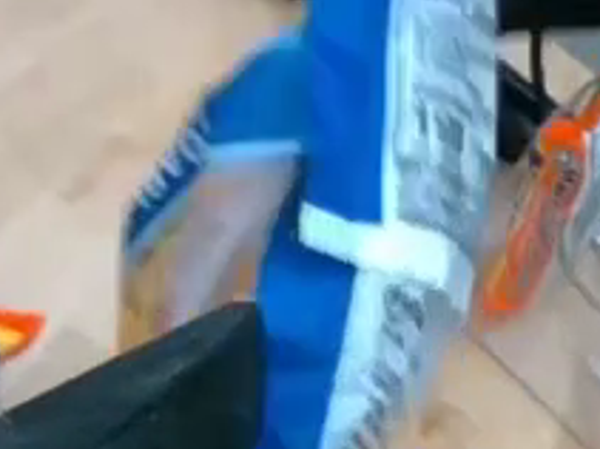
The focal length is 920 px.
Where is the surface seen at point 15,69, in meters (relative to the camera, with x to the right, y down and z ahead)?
(-0.131, -0.075, 0.480)

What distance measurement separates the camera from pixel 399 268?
4.88 inches

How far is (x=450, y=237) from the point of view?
0.427 ft

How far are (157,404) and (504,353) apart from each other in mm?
446

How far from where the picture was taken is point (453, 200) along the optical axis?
13.3 centimetres

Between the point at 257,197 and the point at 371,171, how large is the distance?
0.061 feet

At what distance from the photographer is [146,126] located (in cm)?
49.4

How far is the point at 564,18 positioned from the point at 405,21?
0.208ft

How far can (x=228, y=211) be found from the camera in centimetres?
14.0

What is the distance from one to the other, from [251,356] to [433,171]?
0.041 m

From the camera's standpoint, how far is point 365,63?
13.5 centimetres

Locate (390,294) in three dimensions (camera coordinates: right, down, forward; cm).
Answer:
(1.2, 0.9, 12.4)

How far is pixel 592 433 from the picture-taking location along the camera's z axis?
0.501 metres

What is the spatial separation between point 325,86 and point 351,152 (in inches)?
0.47

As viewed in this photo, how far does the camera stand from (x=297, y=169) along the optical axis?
13.6cm

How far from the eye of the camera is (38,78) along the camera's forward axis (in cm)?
48.3

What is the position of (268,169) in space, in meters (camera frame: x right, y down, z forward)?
(-0.004, -0.008, 0.139)
